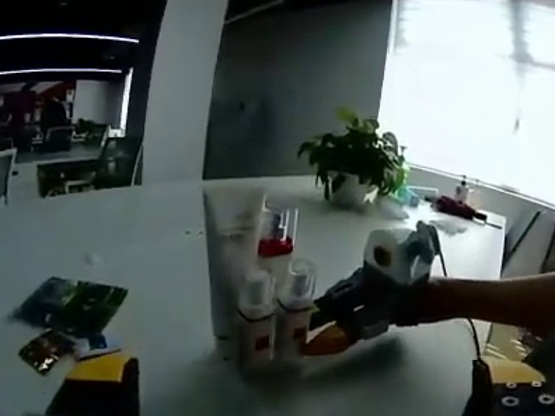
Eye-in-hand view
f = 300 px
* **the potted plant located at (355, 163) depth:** 101 centimetres
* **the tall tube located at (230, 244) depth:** 26 centimetres
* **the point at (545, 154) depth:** 152 centimetres
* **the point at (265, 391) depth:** 25 centimetres
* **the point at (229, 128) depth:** 367 centimetres
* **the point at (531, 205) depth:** 161 centimetres
